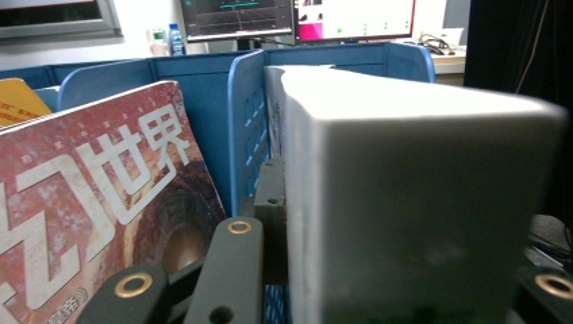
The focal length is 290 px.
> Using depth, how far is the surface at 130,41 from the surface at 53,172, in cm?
About 140.3 centimeters.
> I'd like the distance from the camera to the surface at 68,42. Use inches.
About 50.5 inches.
